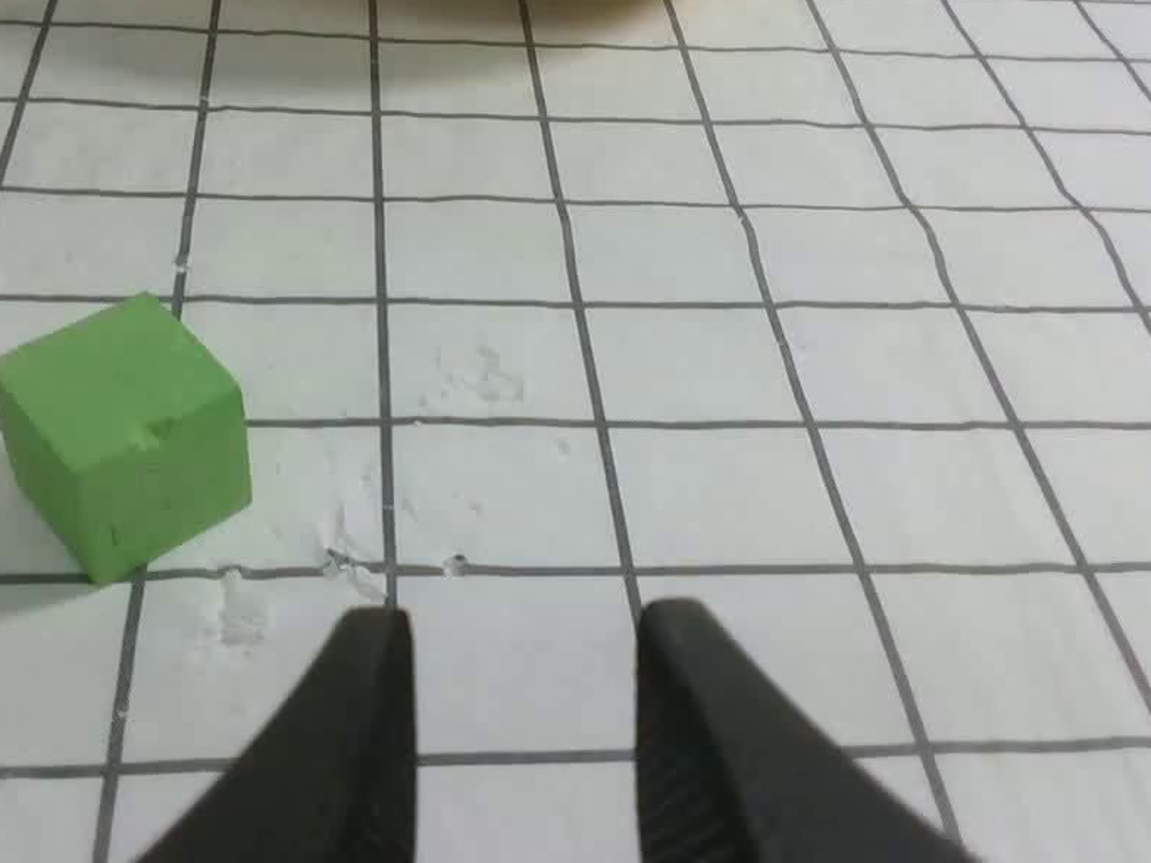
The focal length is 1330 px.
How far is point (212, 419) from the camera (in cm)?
22.8
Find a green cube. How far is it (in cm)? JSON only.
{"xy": [119, 435], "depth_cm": 21.9}
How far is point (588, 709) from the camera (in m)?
0.23
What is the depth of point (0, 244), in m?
0.30
